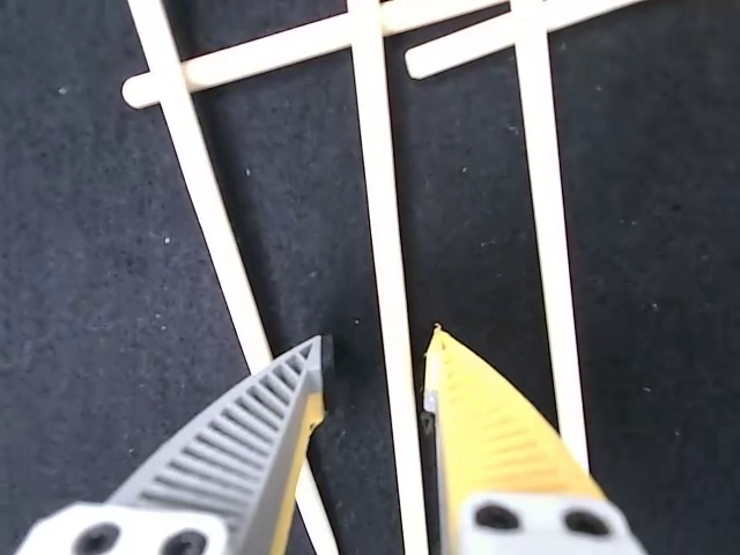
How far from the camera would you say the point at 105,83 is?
10.9cm

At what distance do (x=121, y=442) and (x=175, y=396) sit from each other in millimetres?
19

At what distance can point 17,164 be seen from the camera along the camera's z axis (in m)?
0.114

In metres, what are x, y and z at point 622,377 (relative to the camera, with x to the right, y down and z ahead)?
(0.060, 0.024, 0.120)

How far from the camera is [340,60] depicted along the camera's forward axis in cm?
10.6

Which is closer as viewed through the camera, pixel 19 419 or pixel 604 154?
pixel 604 154

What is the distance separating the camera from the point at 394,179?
0.365ft

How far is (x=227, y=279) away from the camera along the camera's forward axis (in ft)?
0.367

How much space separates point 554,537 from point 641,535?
0.265ft

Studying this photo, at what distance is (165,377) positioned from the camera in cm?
12.5

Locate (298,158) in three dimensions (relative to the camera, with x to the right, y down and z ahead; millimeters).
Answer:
(-12, -24, 111)

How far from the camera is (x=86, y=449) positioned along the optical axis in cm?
13.0

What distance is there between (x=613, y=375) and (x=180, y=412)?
10.1 centimetres

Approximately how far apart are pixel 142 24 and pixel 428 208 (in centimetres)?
6.6

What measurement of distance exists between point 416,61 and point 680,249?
0.223ft

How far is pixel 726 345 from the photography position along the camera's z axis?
11.7 centimetres

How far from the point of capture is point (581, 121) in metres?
0.107

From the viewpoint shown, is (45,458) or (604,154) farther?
(45,458)

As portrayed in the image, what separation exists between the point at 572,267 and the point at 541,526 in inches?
2.37

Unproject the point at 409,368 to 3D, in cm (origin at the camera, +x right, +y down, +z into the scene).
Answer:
(1.2, 2.2, 12.0)
